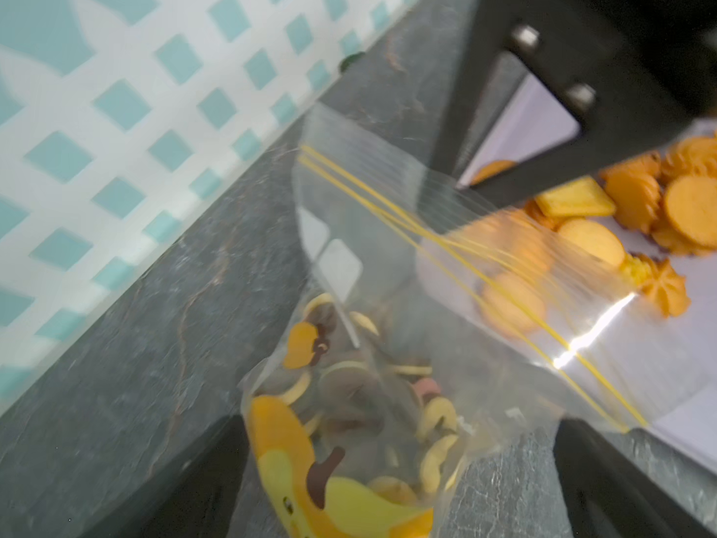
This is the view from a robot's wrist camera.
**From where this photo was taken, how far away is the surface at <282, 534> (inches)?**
8.4 in

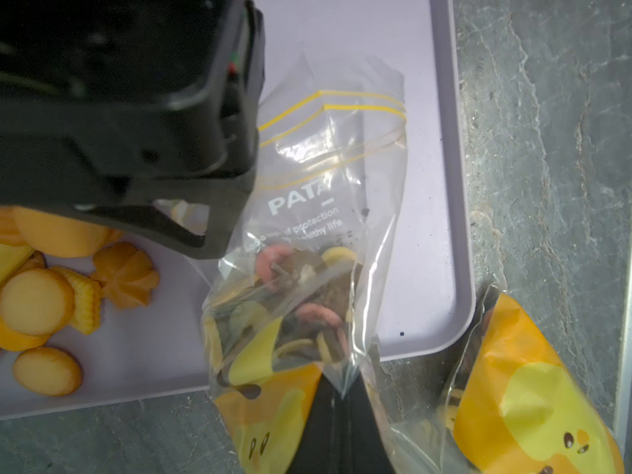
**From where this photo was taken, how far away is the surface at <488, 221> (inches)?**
6.7 in

